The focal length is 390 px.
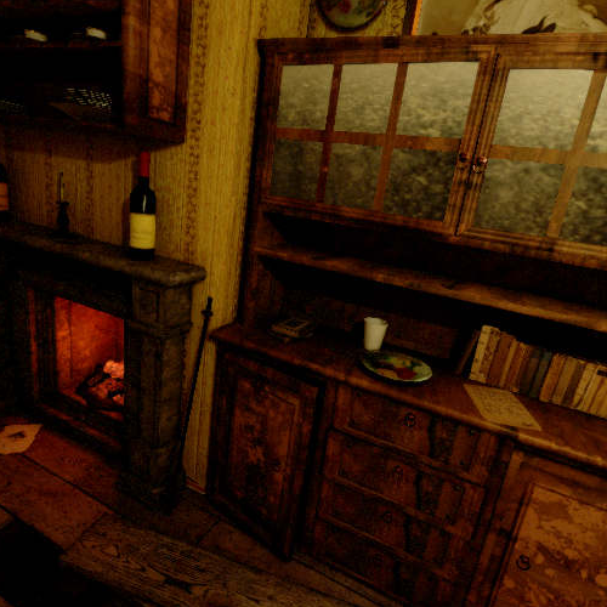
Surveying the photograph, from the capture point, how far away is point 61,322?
253 cm

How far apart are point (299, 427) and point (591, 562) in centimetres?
111

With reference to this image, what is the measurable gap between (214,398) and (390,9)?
202 cm

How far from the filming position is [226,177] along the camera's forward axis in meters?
1.68

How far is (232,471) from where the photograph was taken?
193cm

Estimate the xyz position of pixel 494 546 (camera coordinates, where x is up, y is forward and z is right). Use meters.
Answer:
(-0.91, 1.44, 0.72)

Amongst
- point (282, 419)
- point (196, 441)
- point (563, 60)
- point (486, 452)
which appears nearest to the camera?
point (563, 60)

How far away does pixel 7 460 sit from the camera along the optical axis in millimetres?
2190

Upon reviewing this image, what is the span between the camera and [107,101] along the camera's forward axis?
1.58 metres

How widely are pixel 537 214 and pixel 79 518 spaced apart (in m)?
2.36

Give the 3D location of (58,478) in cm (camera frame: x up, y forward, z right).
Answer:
(-93, 211, -129)

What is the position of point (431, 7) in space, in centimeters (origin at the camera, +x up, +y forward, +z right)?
(131, 170, 57)

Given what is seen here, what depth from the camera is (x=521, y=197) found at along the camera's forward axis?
1.30 m

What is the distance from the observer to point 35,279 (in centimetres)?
232

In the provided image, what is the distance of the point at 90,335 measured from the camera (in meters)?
2.76

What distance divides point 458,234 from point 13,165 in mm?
2471

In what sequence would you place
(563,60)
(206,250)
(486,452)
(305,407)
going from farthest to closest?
(206,250)
(305,407)
(486,452)
(563,60)

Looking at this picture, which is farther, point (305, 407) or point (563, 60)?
point (305, 407)

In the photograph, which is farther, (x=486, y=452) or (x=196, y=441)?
(x=196, y=441)

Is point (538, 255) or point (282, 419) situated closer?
point (538, 255)

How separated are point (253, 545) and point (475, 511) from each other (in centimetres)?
104

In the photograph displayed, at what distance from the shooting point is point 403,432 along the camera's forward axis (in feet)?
5.00

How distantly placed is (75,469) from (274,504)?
3.91ft
